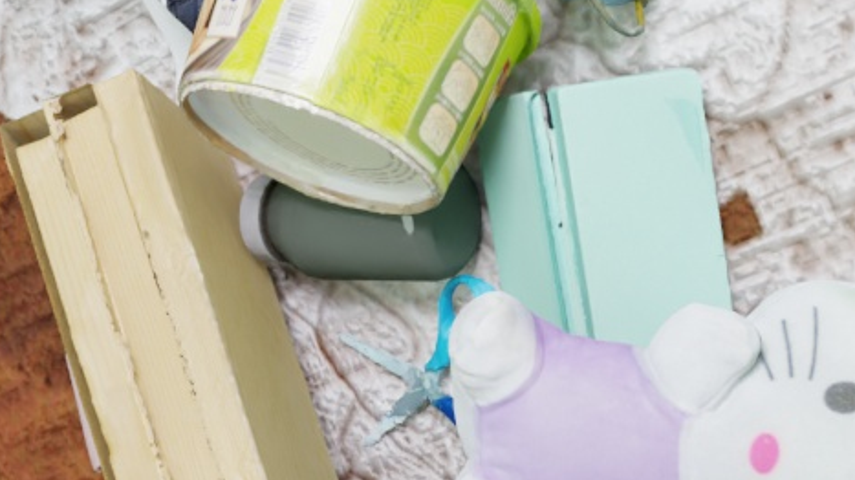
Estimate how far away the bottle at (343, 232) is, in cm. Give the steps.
Opposite edges: (240, 233), (482, 222)
Real span: about 11.5 cm
Span in the image = sqrt((482 - 240)^2 + (233 - 222)^2) = 242 px
Focal length: about 1680 px
Distance = focal length * real span / span in the image = 1680 * 11.5 / 242 = 79.8 cm
